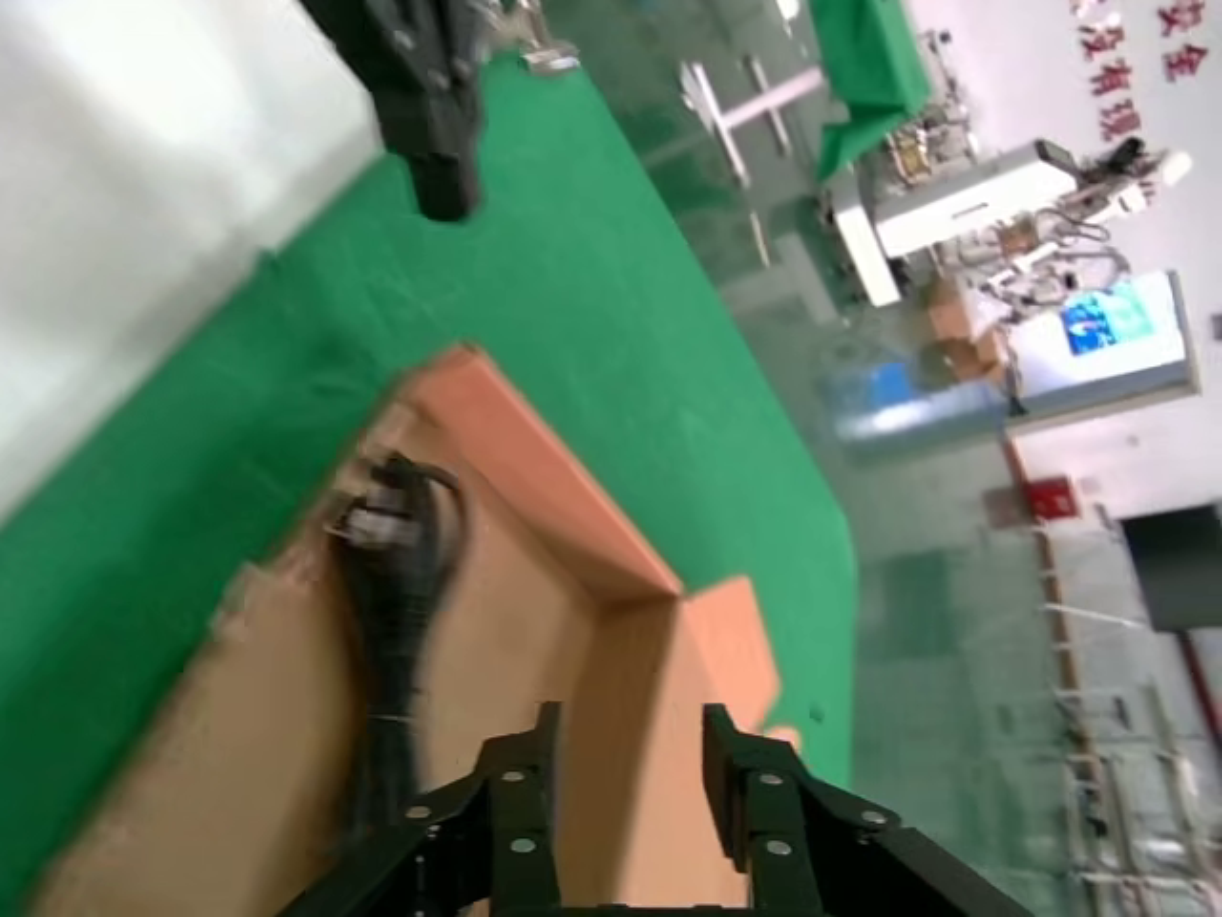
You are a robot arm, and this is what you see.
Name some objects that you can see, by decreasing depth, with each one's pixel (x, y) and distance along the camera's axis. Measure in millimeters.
red box: [1053, 499]; 6264 mm
cardboard box: [965, 356]; 5743 mm
monitor screen: [1093, 321]; 5672 mm
black display screen: [1177, 556]; 5343 mm
green cloth: [873, 65]; 3032 mm
green cloth: [573, 272]; 493 mm
black power cable: [398, 547]; 288 mm
cardboard box: [230, 803]; 242 mm

